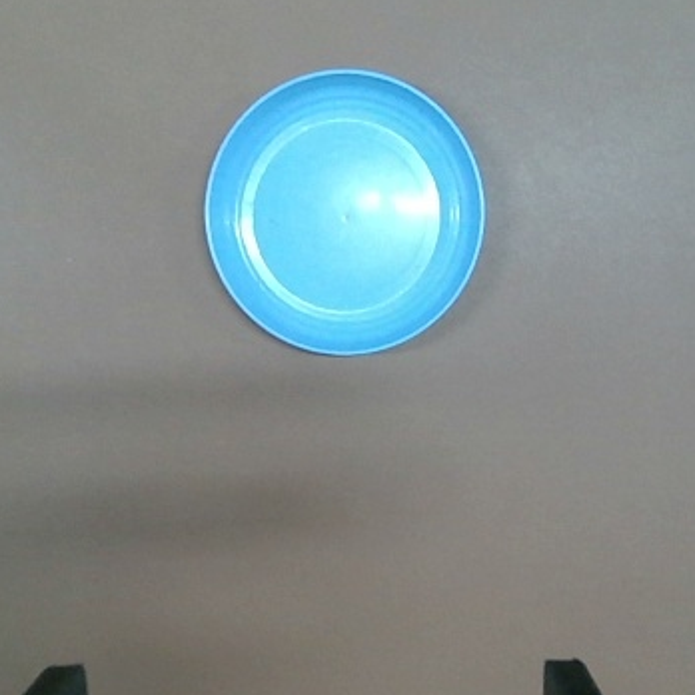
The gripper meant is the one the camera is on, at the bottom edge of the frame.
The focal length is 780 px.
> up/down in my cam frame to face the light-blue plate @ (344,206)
Up.
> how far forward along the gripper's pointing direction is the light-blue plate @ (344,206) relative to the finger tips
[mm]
Approx. 412 mm.
